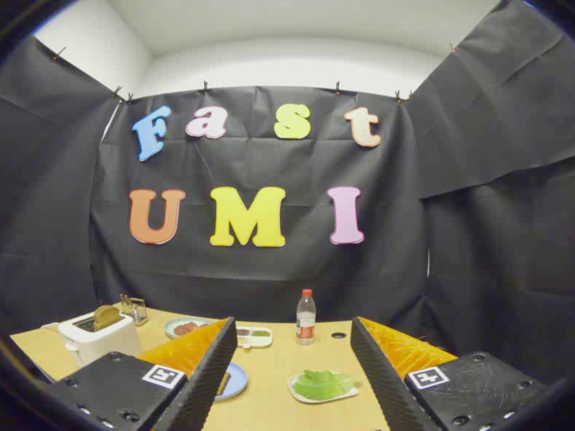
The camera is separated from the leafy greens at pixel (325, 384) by 0.42 m.
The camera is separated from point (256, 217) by 1.12 m.
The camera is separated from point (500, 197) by 0.58 m.
